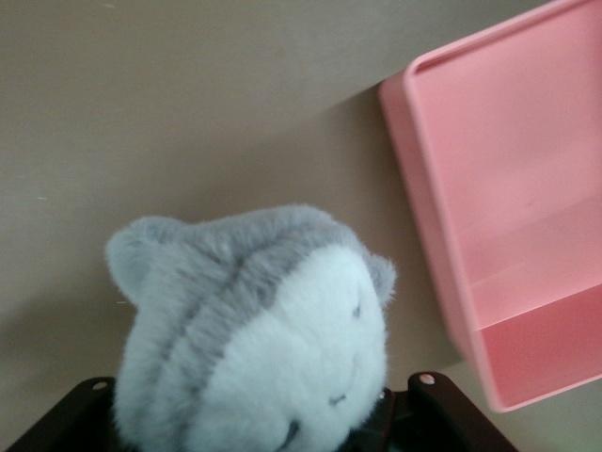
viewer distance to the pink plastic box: 354 millimetres
